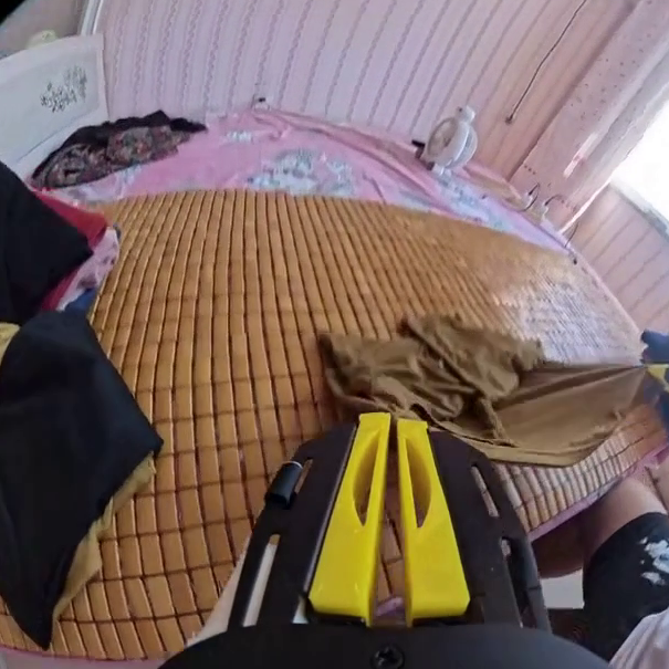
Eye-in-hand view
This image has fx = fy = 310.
Give me the range from the camera to the spot at 451,573. Use m. Just the number.
0.051
How far back from the lens is the spot at 502,324 in m? Just the number.
0.610
Along the viewing direction, how far away is the spot at 419,134 in m? Just the number.
1.685
